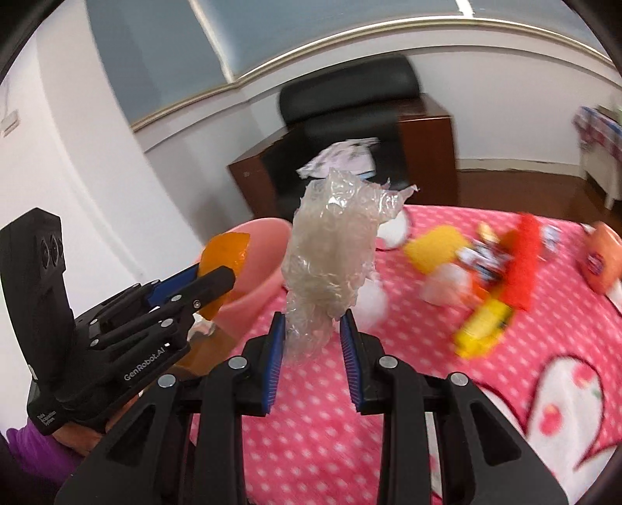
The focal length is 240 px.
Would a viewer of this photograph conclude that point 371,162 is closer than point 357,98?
Yes

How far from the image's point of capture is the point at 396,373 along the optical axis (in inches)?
2.68

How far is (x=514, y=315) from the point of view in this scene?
18.0 cm

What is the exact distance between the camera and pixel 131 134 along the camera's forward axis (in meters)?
0.64

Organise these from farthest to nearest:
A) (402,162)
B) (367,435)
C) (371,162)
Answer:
(371,162)
(402,162)
(367,435)

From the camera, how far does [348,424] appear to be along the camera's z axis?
17.9 centimetres

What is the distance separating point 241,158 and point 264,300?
0.84 metres

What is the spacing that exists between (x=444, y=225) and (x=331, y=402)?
10.43 inches

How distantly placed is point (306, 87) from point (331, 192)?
54.26 inches

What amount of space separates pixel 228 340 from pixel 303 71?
5.033 feet

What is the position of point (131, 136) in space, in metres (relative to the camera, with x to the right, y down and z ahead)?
(-0.698, -0.464, 0.640)

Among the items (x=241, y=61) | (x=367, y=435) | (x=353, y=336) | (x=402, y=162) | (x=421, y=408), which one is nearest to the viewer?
(x=421, y=408)

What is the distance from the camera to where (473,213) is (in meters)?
0.30

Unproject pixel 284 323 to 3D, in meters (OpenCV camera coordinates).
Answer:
(-0.014, 0.033, 0.115)

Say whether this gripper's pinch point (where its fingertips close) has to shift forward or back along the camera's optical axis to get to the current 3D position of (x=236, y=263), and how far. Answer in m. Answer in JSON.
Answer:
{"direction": "forward", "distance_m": 0.052}

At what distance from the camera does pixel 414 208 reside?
0.36 metres

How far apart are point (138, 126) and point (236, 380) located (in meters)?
1.24

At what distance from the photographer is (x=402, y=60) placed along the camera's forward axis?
86.3cm

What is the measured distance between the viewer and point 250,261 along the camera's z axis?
0.51 metres

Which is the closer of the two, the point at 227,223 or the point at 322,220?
the point at 322,220

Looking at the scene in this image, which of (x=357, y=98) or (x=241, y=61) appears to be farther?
(x=241, y=61)

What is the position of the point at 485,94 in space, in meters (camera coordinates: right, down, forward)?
(0.999, -0.932, 0.856)

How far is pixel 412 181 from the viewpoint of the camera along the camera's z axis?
744mm

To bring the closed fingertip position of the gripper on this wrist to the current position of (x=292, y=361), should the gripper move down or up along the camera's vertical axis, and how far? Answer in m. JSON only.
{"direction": "down", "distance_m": 0.020}

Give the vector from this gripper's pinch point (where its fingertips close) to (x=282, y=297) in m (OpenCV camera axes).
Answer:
(-0.041, 0.020, 0.192)

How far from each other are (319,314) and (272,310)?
0.681 ft

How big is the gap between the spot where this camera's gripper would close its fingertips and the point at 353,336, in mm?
39
